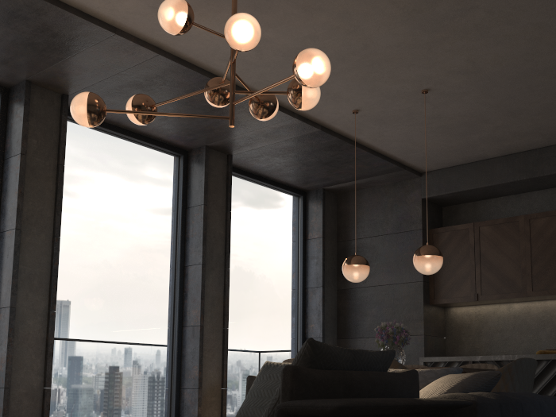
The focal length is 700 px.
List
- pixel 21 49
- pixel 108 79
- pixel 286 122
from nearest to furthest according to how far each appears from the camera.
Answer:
pixel 21 49
pixel 108 79
pixel 286 122

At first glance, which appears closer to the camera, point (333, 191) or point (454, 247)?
point (454, 247)

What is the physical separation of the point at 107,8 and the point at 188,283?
2947 mm

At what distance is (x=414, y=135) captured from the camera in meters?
6.89

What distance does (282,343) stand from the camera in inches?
314

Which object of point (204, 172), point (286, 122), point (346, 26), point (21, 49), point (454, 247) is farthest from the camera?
point (454, 247)

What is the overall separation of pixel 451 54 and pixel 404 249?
3.14 m

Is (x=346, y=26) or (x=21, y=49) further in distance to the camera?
(x=21, y=49)

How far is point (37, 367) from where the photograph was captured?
17.8ft

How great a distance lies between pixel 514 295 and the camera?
281 inches

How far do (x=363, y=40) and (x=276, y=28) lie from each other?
0.63 meters

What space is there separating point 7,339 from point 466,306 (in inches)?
193

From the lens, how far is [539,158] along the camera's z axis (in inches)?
281

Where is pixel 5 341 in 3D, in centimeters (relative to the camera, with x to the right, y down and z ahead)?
(-203, 99, 526)

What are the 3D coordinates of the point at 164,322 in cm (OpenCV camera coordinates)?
(-109, 110, 675)

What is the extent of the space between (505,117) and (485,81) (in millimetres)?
846

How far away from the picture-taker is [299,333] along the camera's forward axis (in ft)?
27.0

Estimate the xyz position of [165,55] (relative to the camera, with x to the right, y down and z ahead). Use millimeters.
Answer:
(-819, -1113, 5336)

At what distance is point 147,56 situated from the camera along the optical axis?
5.33 metres

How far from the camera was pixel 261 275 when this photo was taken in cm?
790

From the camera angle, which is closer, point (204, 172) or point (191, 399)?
point (191, 399)

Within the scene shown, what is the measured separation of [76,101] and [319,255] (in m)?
4.86

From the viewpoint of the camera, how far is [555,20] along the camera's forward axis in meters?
4.77
